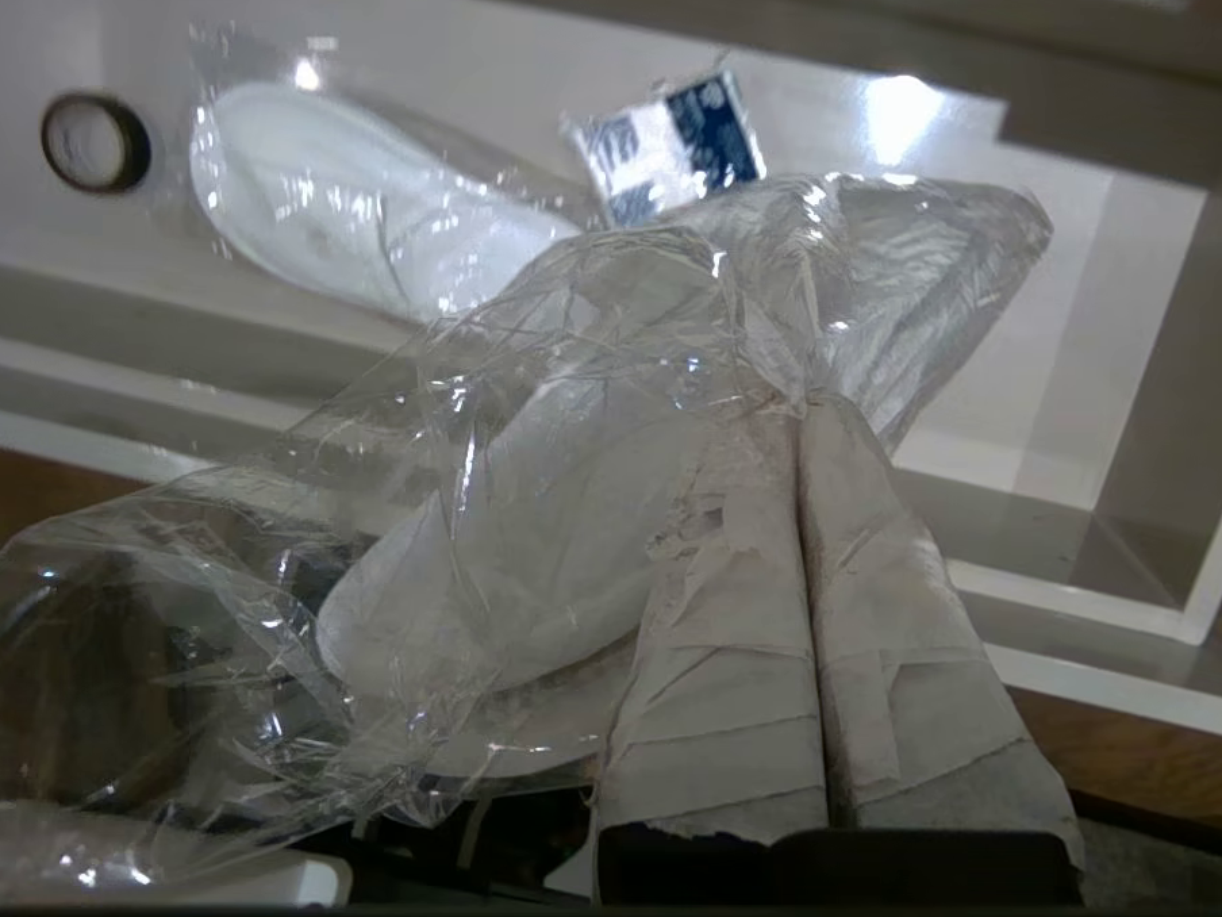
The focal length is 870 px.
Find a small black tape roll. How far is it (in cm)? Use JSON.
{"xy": [87, 110], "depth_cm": 57.8}
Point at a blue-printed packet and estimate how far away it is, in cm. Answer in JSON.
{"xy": [669, 150], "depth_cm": 53.9}
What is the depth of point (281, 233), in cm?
54.3
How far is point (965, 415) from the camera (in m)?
0.571
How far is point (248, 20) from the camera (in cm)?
55.3
